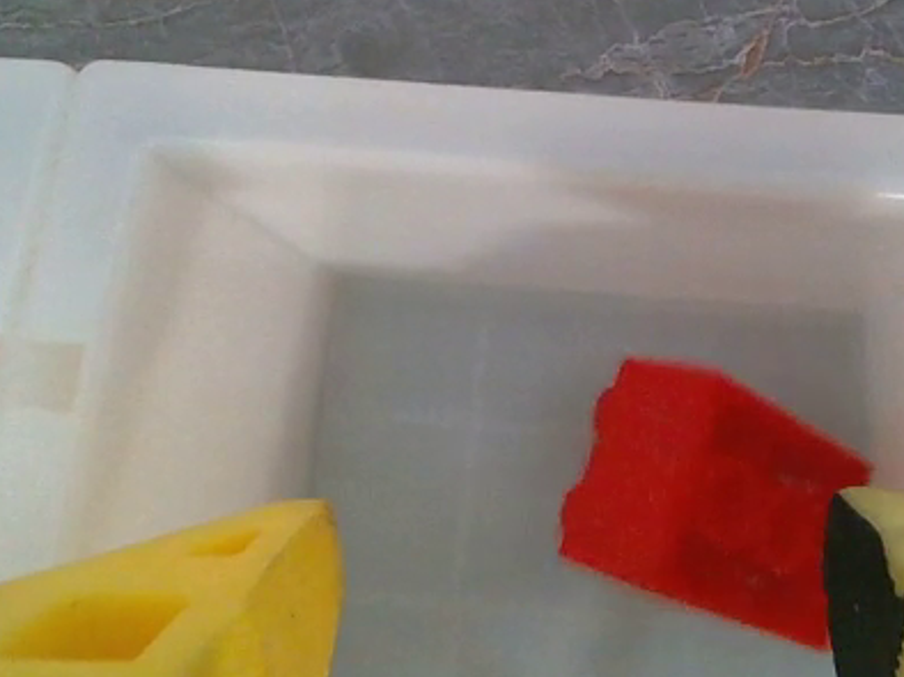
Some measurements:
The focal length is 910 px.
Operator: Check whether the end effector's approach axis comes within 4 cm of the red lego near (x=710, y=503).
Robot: yes
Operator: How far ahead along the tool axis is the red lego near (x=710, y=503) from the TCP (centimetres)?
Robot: Approximately 2.3 cm.
